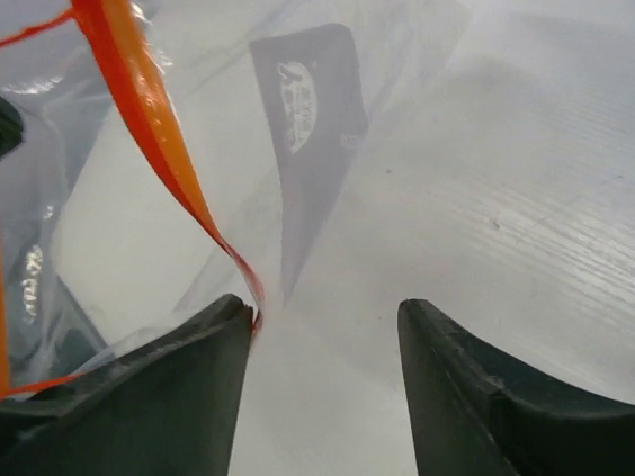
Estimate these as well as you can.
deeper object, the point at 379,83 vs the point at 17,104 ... the point at 17,104
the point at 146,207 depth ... 538 mm
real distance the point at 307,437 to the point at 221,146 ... 282 mm
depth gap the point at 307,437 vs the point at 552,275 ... 80 mm
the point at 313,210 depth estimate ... 400 mm
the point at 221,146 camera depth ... 483 mm
